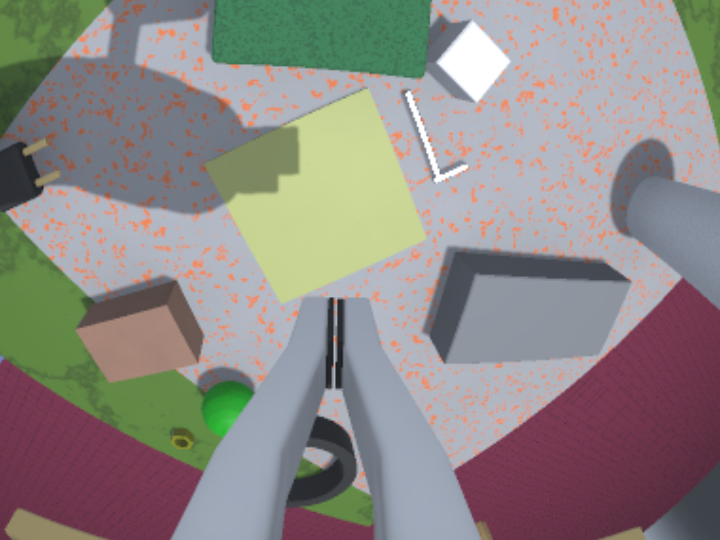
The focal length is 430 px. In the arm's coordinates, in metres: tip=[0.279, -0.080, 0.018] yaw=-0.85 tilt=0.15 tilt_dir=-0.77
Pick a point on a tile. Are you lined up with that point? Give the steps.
Tile: at (319, 196)
Spot straight below the gripper: (307, 204)
Error right in the image ≈ 0.007 m
Error up in the image ≈ 0.005 m
Image right, in the arm's axes = (cos(yaw), sin(yaw)) = (cos(-0.85), sin(-0.85)) = (0.660, -0.751)
Image up, in the arm's axes = (-sin(yaw), cos(yaw)) = (0.751, 0.660)
Move = error right × image right + error up × image up = 0.007 × (0.660, -0.751) + 0.005 × (0.751, 0.660) = (0.008, -0.002) m
Goal = tip + move = (0.279, -0.080) + (0.008, -0.002) = (0.287, -0.082) m
Distance to move = √(0.008² + (-0.002)²) = 0.008 m
Lined up (within 0.02 m)? 0.008 < 0.02, so yes
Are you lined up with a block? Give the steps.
Block: at (465, 61)
Spot straight below the gripper: (307, 204)
Error right in the image ≈ 0.073 m
Error up in the image ≈ 0.078 m
Image right, in the arm's axes = (cos(yaw), sin(yaw)) = (cos(-0.85), sin(-0.85)) = (0.660, -0.751)
Image up, in the arm's axes = (-sin(yaw), cos(yaw)) = (0.751, 0.660)
Move = error right × image right + error up × image up = 0.073 × (0.660, -0.751) + 0.078 × (0.751, 0.660) = (0.107, -0.003) m
Goal = tip + move = (0.279, -0.080) + (0.107, -0.003) = (0.386, -0.083) m
Distance to move = √(0.107² + (-0.003)²) = 0.107 m
Lined up (within 0.02 m)? 0.107 ≥ 0.02, so no
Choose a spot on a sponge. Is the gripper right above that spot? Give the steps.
Sponge: at (323, 2)
Spot straight below the gripper: (307, 204)
Error right in the image ≈ 0.004 m
Error up in the image ≈ 0.102 m
Image right, in the arm's axes = (cos(yaw), sin(yaw)) = (cos(-0.85), sin(-0.85)) = (0.660, -0.751)
Image up, in the arm's axes = (-sin(yaw), cos(yaw)) = (0.751, 0.660)
Move = error right × image right + error up × image up = 0.004 × (0.660, -0.751) + 0.102 × (0.751, 0.660) = (0.079, 0.064) m
Goal = tip + move = (0.279, -0.080) + (0.079, 0.064) = (0.358, -0.016) m
Distance to move = √(0.079² + 0.064²) = 0.102 m
Lined up (within 0.02 m)? 0.102 ≥ 0.02, so no
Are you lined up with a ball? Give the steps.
Ball: at (224, 404)
Spot straight below the gripper: (307, 204)
Error right in the image ≈ -0.054 m
Error up in the image ≈ -0.118 m
Image right, in the arm's axes = (cos(yaw), sin(yaw)) = (cos(-0.85), sin(-0.85)) = (0.660, -0.751)
Image up, in the arm's axes = (-sin(yaw), cos(yaw)) = (0.751, 0.660)
Move = error right × image right + error up × image up = -0.054 × (0.660, -0.751) + (-0.118) × (0.751, 0.660) = (-0.124, -0.037) m
Goal = tip + move = (0.279, -0.080) + (-0.124, -0.037) = (0.155, -0.117) m
Distance to move = √((-0.124)² + (-0.037)²) = 0.129 m
Lined up (within 0.02 m)? 0.129 ≥ 0.02, so no
